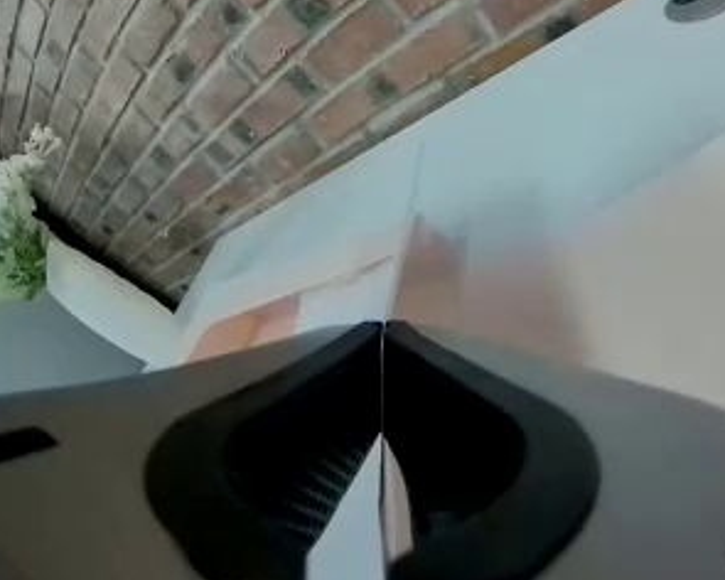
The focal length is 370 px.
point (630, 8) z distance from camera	20.1 centimeters
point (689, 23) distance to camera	15.4 centimeters
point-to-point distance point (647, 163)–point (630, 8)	18.1 centimeters
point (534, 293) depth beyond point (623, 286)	3.5 centimeters
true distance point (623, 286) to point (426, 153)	23.0 centimeters
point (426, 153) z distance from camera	32.9 centimeters
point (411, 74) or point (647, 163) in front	point (647, 163)
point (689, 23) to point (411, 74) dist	26.2 centimeters
